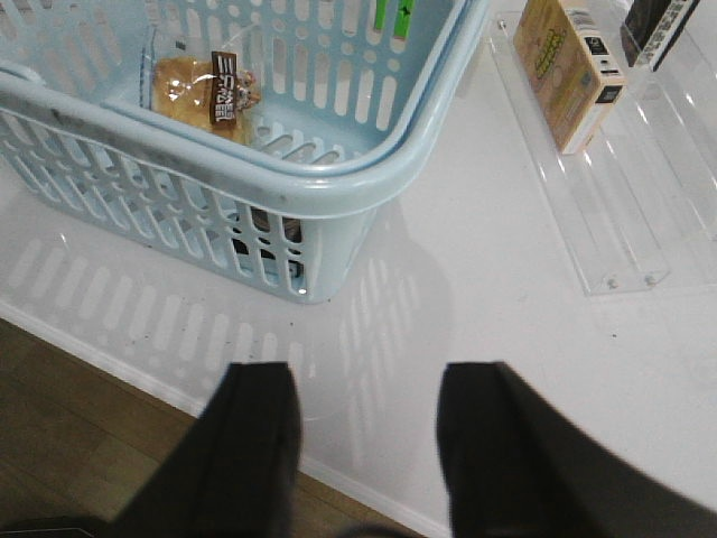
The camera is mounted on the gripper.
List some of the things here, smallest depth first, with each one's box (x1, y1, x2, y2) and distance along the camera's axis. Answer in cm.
packaged bread: [151, 52, 261, 145]; 41.3 cm
light blue plastic basket: [0, 0, 488, 303]; 46.1 cm
brown and white box: [513, 0, 625, 154]; 46.8 cm
clear acrylic tray: [488, 0, 717, 295]; 48.2 cm

